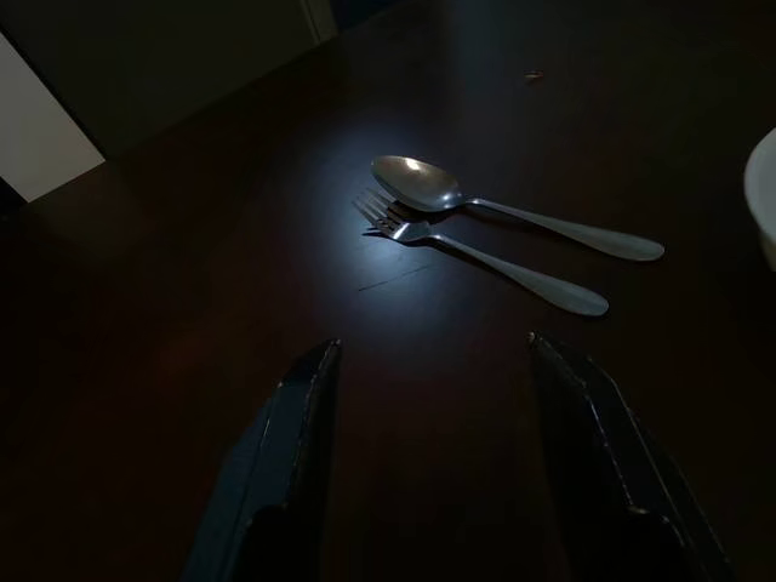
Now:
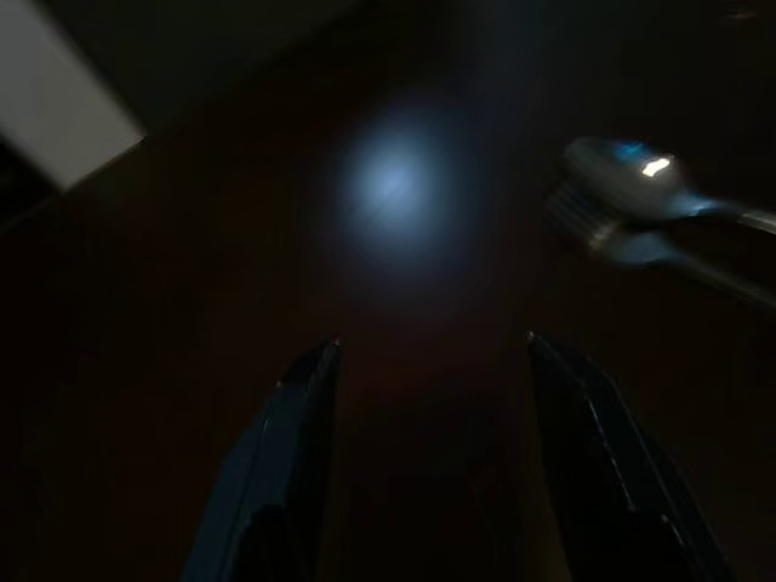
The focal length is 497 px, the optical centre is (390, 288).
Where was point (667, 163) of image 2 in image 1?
[432, 170]
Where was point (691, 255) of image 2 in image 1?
[440, 233]
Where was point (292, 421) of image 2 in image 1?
on the gripper
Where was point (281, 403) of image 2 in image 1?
on the gripper
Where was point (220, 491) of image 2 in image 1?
on the gripper
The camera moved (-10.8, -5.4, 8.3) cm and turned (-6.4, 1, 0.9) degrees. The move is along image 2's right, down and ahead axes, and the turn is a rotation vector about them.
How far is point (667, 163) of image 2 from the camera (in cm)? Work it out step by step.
In image 1: (432, 170)
Lens distortion: small
With the camera's turn undone = (432, 170) rotated by (6.4, -1, -0.9) degrees = (422, 109)
Disparity in x = 422 - 667 = -245 px
Pixels from centre = 422 - 390 = 32 px
Depth = (focal length * move right - pixels from centre * move ahead) / disparity = (497 * (-10.8) - 32 * 8.3) / (-245) = (-5367.6 - 265.6) / (-245) = -5633.2 / (-245) = 23.0 cm
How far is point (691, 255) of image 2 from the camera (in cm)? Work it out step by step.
In image 1: (440, 233)
Lens distortion: small
With the camera's turn undone = (440, 233) rotated by (6.4, -1, -0.9) degrees = (431, 175)
Disparity in x = 431 - 691 = -260 px
Pixels from centre = 431 - 390 = 41 px
Depth = (focal length * move right - pixels from centre * move ahead) / disparity = (497 * (-10.8) - 41 * 8.3) / (-260) = (-5367.6 - 340.3) / (-260) = -5707.9 / (-260) = 22.0 cm
